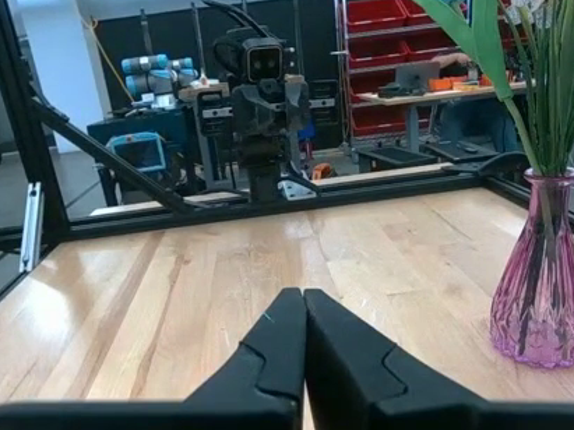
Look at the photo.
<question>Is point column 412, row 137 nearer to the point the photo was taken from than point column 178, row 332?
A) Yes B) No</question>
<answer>B</answer>
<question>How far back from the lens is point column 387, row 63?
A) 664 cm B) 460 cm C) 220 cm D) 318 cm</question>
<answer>B</answer>
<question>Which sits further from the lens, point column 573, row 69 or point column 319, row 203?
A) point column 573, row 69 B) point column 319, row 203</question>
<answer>B</answer>
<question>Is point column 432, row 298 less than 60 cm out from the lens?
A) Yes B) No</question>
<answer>A</answer>
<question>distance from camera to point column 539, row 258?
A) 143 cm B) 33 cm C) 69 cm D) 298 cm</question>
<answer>B</answer>
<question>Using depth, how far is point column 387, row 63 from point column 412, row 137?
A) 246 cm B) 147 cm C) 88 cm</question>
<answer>B</answer>
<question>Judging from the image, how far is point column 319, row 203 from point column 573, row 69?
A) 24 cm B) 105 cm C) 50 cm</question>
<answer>C</answer>
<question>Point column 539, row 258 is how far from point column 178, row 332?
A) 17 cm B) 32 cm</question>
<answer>B</answer>
